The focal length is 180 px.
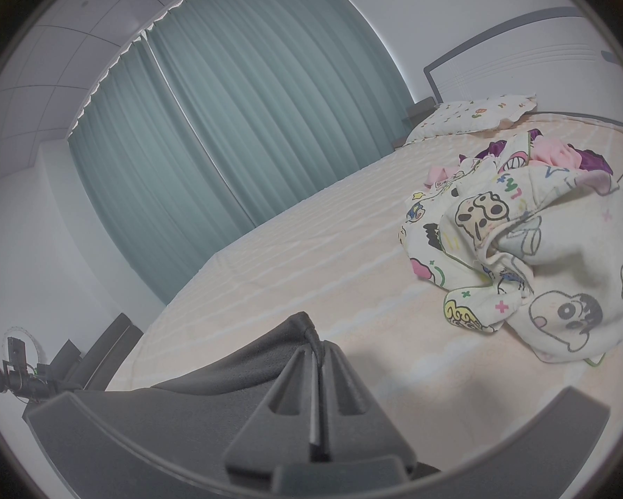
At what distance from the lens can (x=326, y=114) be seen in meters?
1.189

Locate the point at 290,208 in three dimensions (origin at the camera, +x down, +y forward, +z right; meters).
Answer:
(-0.246, 1.080, -0.124)

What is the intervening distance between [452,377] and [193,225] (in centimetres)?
189.3

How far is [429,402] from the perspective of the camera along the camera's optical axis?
0.276 feet

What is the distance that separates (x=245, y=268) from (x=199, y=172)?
129.4 centimetres

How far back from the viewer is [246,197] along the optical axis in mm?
1412

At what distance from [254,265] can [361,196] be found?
38.7 centimetres

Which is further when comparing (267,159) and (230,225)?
(230,225)

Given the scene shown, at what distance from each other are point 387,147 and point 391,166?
32.94 inches

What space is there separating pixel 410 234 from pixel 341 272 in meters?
0.112

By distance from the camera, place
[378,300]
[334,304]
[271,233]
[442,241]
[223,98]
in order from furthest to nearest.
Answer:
[223,98] > [271,233] > [334,304] > [378,300] > [442,241]

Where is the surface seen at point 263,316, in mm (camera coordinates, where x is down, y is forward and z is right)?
(106, 272, -76)

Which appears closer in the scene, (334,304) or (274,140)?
(334,304)

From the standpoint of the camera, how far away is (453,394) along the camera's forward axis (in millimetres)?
79

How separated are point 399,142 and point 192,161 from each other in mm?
1723

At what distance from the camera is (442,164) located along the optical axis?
0.412m

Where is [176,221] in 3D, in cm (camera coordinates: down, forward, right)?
(-27.5, 148.4, -129.5)

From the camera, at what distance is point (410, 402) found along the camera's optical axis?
3.58 inches

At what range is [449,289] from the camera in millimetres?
133

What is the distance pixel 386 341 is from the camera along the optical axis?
142mm

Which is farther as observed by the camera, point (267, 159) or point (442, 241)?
point (267, 159)

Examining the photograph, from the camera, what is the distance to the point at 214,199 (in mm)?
1422

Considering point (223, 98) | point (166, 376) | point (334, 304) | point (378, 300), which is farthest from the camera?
point (223, 98)
